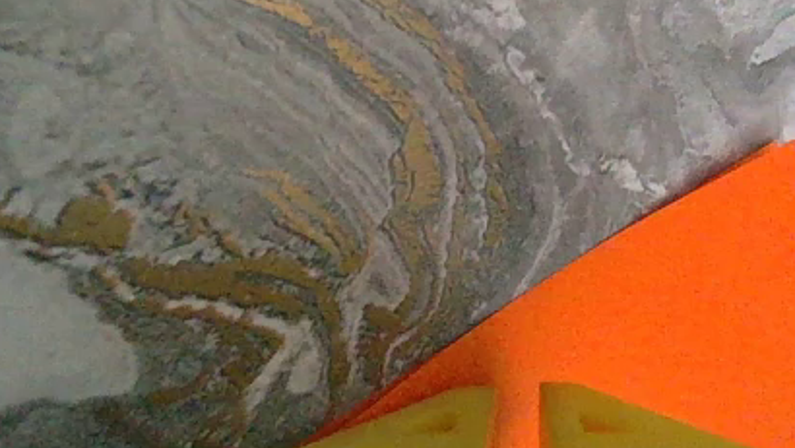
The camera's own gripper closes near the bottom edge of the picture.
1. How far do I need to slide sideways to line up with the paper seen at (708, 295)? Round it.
3 cm right, more or less.
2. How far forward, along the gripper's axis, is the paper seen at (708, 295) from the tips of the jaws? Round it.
Close to 4 cm.
